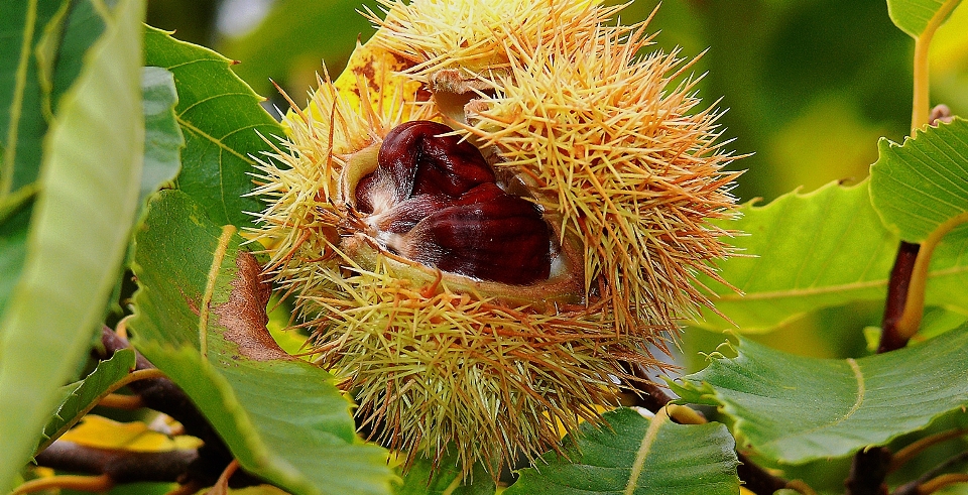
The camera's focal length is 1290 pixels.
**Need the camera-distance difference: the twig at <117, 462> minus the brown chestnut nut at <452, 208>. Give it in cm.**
4.2 cm

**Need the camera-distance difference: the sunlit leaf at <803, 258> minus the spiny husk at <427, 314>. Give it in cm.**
7.0 cm

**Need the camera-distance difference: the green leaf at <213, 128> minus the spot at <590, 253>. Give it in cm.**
3.5 cm

